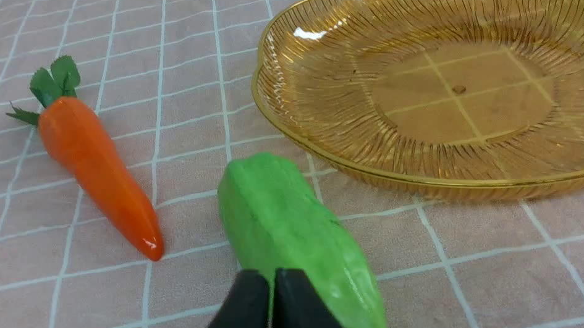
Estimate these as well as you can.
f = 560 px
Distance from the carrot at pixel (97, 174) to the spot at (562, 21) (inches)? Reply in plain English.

Going straight from the spot at (562, 21) to the carrot at pixel (97, 174) covers 12.4 inches.

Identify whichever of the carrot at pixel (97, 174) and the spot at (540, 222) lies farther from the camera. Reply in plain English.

Of the carrot at pixel (97, 174) and the spot at (540, 222), the one farther from the camera is the carrot at pixel (97, 174).

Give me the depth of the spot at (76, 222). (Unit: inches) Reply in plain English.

The spot at (76, 222) has a depth from the camera of 12.6 inches.

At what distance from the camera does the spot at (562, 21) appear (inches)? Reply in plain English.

The camera depth at the spot at (562, 21) is 15.1 inches.

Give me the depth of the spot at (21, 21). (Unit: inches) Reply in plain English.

Judging by eye, the spot at (21, 21) is 21.8 inches from the camera.

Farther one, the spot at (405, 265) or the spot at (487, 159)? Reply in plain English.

As for the spot at (405, 265) and the spot at (487, 159), the farther away is the spot at (487, 159).

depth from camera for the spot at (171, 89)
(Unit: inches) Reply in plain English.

In this image, the depth of the spot at (171, 89) is roughly 16.3 inches.

